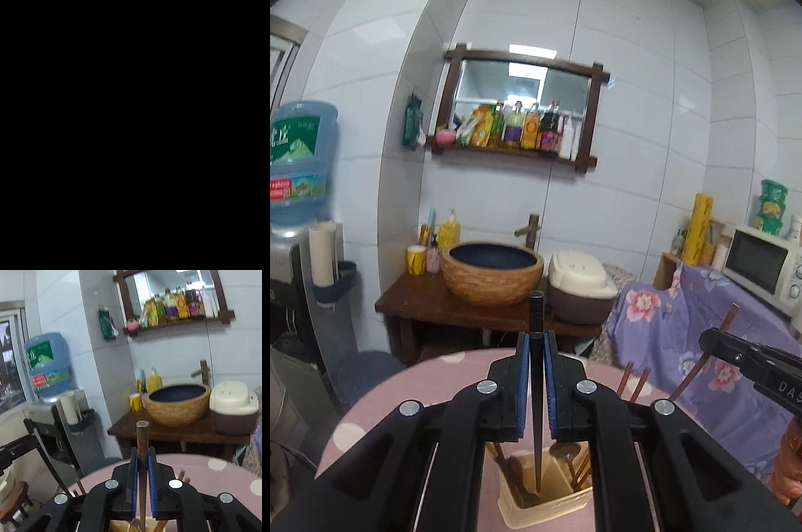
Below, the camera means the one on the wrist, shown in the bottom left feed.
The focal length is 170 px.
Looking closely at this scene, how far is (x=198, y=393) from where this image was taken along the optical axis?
0.921 m

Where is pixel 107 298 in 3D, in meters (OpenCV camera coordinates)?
(-0.174, -0.724, 0.992)

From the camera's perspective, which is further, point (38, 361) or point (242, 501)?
point (38, 361)

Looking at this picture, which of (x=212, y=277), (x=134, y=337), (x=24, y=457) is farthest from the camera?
(x=134, y=337)

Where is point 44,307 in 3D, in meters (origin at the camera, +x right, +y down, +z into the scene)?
(-0.658, -0.708, 0.974)

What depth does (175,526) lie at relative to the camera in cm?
32.6

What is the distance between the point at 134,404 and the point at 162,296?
0.774 m

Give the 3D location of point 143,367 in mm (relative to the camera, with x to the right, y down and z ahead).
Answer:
(96, -249, 1221)

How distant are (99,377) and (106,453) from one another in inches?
22.41

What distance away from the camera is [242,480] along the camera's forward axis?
38.8cm

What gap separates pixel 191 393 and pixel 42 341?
941mm

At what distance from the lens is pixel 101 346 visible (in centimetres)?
96.2

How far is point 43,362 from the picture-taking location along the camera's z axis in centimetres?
83.1

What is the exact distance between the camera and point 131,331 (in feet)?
3.547

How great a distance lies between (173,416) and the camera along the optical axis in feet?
2.538

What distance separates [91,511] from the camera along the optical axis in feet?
0.182

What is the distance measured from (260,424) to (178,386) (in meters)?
0.579

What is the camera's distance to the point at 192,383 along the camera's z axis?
991 mm

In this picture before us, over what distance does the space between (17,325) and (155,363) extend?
1.089 meters

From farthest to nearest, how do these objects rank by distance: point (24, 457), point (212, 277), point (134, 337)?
point (134, 337), point (24, 457), point (212, 277)

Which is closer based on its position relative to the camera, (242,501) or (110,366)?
(242,501)

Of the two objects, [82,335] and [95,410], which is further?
[95,410]

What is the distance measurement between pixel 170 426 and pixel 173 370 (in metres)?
0.462
